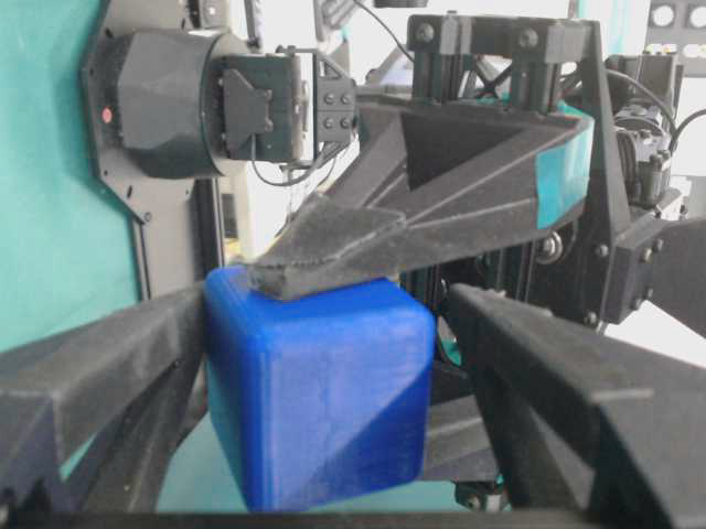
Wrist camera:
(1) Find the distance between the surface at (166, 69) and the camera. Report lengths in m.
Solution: It's roughly 0.534 m from the lens.
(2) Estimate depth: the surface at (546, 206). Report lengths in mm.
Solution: Estimated at 179 mm.
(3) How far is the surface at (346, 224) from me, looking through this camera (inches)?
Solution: The depth is 6.1 in.
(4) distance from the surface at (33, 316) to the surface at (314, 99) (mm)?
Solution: Looks like 259 mm.
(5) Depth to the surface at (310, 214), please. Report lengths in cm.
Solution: The camera is 16.1 cm from the surface at (310, 214).
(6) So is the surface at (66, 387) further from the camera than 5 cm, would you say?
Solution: yes
